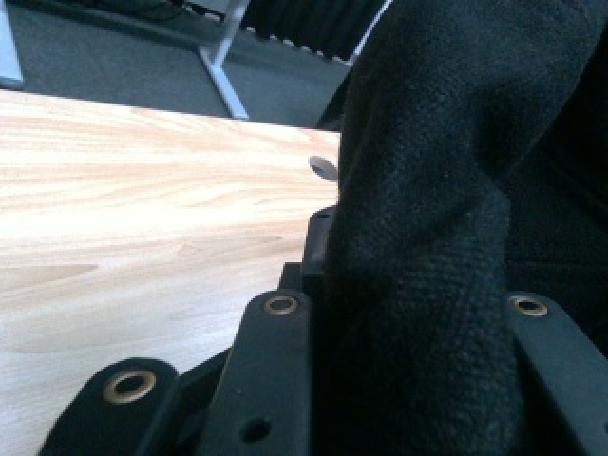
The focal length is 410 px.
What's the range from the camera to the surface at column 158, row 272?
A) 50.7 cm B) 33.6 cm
B
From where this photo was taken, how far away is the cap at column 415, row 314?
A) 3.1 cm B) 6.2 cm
B
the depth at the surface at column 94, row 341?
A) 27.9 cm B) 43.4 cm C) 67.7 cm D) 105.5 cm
A
